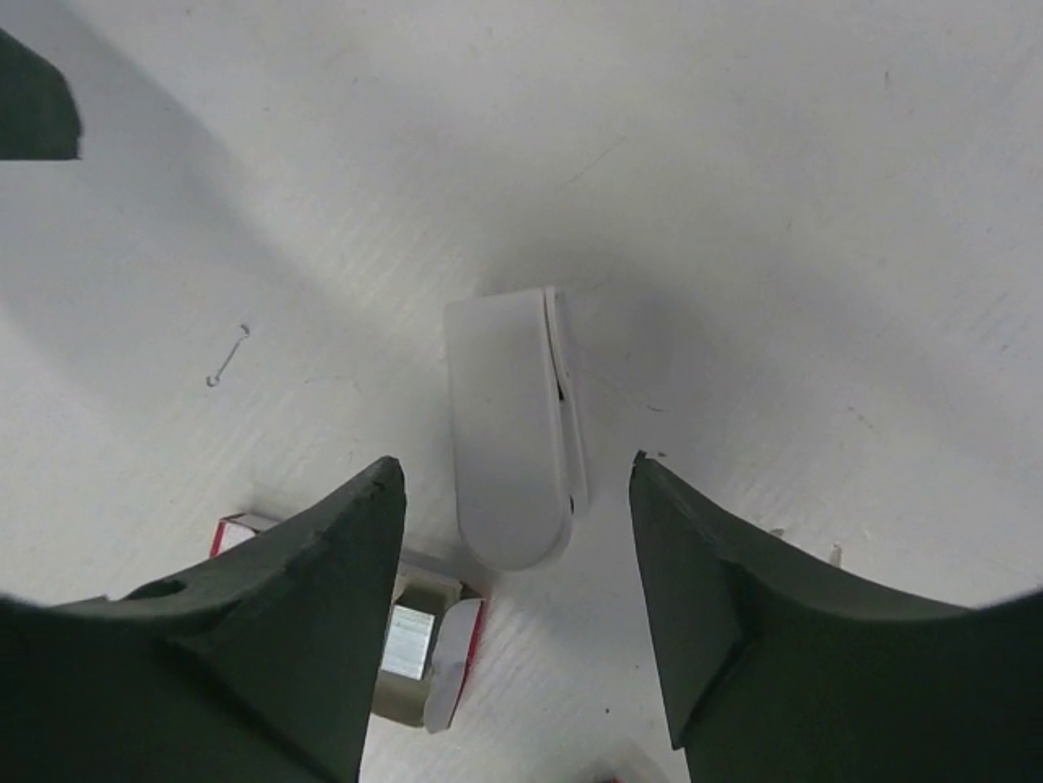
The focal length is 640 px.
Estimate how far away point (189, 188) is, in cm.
18.2
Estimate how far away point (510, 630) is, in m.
0.17
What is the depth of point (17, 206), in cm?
19.0
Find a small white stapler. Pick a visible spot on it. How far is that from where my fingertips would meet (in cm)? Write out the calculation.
Where the fingertips would meet: pixel (517, 471), depth ≈ 14.9 cm
Small white stapler: pixel (519, 424), depth ≈ 13.8 cm
Forward = object depth - fingertip depth = 13.8 - 14.9 = -1.1 cm
Right of the fingertips ≈ 0.0 cm
Down from the fingertips ≈ -1.1 cm
Total distance = √(forward² + right² + down²) = √((-1.1)² + 0.0² + (-1.1)²) = 1.6 cm
